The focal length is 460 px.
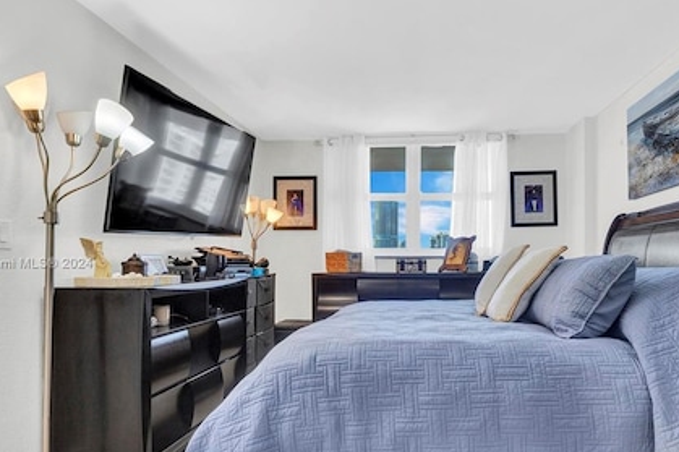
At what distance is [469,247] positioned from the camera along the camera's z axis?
13.9 feet

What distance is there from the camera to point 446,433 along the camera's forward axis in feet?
4.30

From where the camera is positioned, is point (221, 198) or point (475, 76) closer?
point (475, 76)

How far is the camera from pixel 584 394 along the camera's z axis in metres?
1.26

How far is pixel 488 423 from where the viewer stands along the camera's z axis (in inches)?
50.8

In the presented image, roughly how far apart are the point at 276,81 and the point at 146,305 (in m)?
1.90

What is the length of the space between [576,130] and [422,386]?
3677 mm

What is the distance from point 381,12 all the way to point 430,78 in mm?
900

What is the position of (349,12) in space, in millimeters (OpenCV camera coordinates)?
(69, -1081, 2463)

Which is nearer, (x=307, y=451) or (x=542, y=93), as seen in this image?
(x=307, y=451)

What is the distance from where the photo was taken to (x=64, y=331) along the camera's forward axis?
7.33ft

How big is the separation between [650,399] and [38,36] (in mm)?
2822

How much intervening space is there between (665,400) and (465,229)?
3347 millimetres

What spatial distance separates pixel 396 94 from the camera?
3.58 metres

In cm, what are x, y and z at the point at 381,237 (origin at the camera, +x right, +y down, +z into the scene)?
(47, 13, 486)

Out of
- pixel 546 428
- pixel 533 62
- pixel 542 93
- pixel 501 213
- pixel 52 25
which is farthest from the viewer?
pixel 501 213

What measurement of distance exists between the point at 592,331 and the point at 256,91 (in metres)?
2.94

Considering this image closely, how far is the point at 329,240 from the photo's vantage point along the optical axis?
15.8 ft

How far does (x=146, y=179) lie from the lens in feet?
9.65

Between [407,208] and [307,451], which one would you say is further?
[407,208]

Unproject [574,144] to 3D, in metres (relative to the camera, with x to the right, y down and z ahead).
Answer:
(2.23, -0.77, 4.17)

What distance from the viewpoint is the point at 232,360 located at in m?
3.05

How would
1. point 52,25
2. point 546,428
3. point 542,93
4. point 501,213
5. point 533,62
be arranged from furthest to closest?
point 501,213, point 542,93, point 533,62, point 52,25, point 546,428
